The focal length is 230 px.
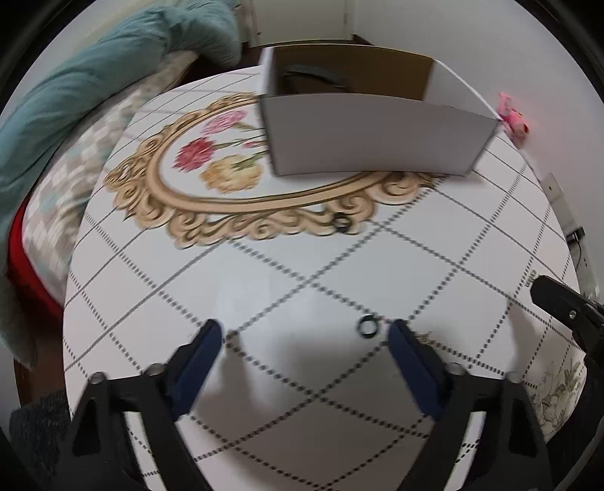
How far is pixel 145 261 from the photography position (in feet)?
0.483

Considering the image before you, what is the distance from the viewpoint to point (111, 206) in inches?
6.79

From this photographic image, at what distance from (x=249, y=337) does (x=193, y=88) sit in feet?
1.179

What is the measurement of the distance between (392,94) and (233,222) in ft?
0.726

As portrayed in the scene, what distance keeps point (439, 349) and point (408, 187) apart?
0.396ft

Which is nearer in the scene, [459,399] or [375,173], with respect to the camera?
[459,399]

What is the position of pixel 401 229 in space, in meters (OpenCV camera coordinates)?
(0.067, -0.018, 0.149)

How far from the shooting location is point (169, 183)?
0.175 meters

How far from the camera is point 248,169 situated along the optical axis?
0.573ft

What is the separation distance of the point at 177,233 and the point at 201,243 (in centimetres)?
2.5

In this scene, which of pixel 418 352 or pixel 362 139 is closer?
pixel 418 352

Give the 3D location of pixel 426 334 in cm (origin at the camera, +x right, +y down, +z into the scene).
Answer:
(7.4, 4.7, 12.2)

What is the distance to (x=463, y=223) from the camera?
15.0cm

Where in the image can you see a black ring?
[368,326]

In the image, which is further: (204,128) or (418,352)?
(204,128)

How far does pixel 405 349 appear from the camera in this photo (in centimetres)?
8.6

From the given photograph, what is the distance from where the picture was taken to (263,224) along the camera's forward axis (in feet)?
0.505

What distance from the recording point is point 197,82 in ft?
0.864
